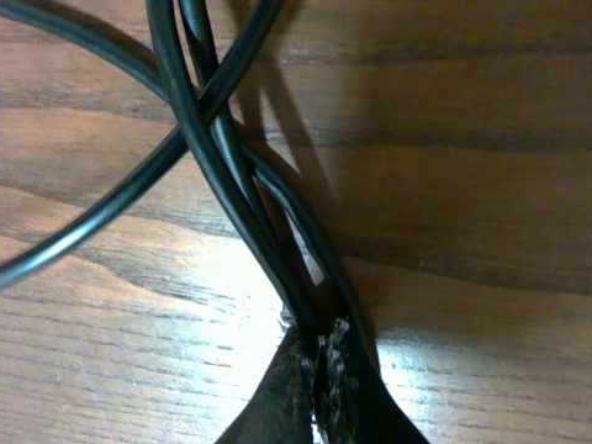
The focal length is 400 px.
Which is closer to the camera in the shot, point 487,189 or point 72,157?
point 487,189

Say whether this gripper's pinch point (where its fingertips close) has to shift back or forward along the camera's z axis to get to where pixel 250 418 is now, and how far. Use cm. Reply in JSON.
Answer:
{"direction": "back", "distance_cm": 3.6}

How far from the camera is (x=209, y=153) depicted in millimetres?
84

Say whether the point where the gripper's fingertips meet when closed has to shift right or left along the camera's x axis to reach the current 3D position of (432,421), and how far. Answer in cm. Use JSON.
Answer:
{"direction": "right", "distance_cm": 3.1}

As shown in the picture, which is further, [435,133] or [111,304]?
[111,304]

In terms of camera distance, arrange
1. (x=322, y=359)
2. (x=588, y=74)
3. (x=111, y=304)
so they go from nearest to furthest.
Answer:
1. (x=588, y=74)
2. (x=322, y=359)
3. (x=111, y=304)

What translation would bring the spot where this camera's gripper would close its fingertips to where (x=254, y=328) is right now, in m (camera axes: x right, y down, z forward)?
(-0.015, -0.007, 0.011)

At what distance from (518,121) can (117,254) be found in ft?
0.332

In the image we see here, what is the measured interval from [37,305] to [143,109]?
7.0 cm

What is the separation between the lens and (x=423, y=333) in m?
0.095

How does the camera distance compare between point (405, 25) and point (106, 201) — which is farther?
point (106, 201)

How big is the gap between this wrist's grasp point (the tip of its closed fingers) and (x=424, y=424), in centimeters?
3.5

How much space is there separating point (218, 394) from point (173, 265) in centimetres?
4.0

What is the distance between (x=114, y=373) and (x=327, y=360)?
72 mm

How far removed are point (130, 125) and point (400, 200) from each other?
0.066 metres

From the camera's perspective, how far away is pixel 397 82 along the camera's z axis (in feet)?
0.262

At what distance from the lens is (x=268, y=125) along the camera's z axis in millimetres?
89

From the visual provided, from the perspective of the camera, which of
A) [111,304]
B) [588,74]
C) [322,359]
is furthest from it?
[111,304]

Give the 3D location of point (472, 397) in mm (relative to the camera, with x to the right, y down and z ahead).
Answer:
(44, 44, 96)

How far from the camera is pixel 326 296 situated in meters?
0.097

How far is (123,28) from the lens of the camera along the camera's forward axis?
0.090m

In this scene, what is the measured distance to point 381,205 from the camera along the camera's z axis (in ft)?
0.288

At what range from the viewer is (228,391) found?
114 mm

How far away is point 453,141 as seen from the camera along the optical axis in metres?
0.080

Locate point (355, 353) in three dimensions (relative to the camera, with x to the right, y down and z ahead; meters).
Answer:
(0.012, 0.025, 0.077)

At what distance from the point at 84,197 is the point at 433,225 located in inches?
3.45

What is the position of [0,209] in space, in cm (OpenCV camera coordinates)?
(-8.2, -0.4, 11.4)
